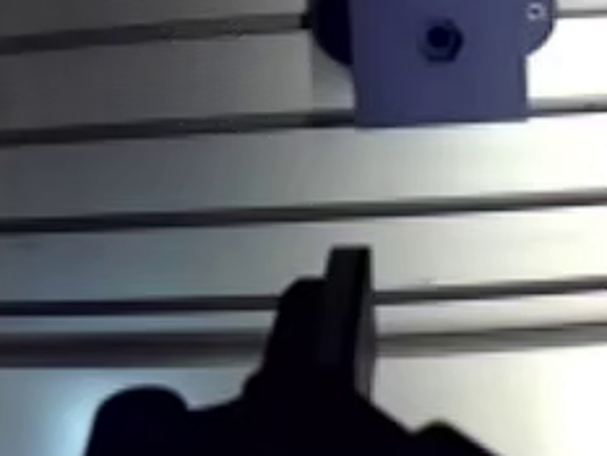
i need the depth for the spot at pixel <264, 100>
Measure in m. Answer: 0.502 m
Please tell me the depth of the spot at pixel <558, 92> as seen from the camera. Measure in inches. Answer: 19.1 in
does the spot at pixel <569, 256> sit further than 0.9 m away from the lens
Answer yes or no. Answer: no
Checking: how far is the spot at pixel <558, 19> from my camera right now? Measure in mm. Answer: 474 mm
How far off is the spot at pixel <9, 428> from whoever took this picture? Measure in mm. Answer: 577 mm
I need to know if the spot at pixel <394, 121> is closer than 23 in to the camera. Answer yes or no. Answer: yes
